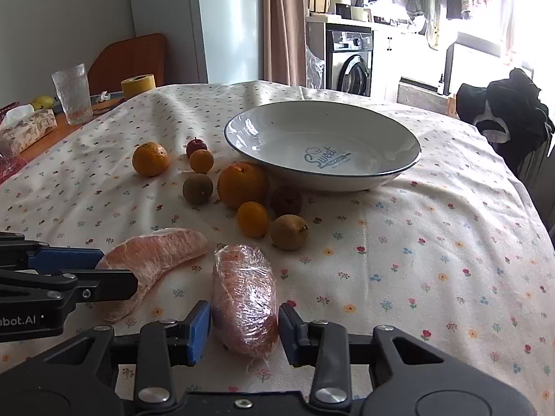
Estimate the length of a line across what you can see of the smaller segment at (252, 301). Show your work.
True span ≈ 3.0 cm
Edge pixels: (212, 303), (276, 300)
Apparent span = sqrt((276 - 212)^2 + (303 - 300)^2) = 64 px
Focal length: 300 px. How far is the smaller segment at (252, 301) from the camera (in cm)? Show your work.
Distance = focal length * true span / apparent span = 300 * 3.0 / 64 = 14.1 cm
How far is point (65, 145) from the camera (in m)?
0.40
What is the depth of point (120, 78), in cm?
111.4
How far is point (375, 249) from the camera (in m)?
0.21
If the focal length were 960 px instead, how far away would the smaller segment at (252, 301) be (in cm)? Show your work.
Distance = focal length * true span / apparent span = 960 * 3.0 / 64 = 45.0 cm
